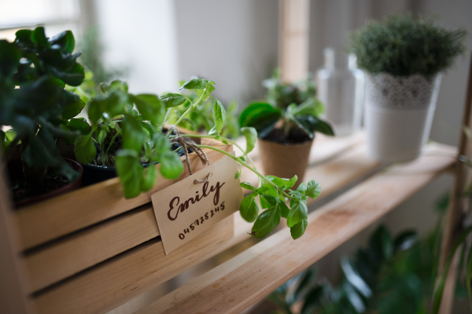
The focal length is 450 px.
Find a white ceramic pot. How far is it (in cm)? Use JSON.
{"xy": [399, 115], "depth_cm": 71.5}
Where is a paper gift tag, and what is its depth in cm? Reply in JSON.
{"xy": [197, 203], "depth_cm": 47.8}
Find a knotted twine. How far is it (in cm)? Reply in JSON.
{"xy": [193, 148], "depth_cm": 47.4}
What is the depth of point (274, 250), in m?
0.539
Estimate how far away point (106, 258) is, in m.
0.427
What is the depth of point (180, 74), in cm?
97.5
